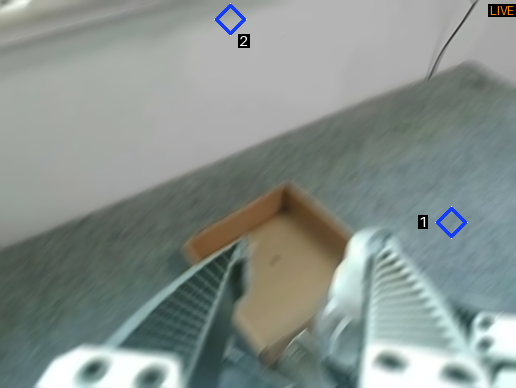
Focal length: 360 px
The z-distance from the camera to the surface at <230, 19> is 461 mm.
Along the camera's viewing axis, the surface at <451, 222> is 449 mm out.
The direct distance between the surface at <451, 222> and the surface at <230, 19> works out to 373 mm.
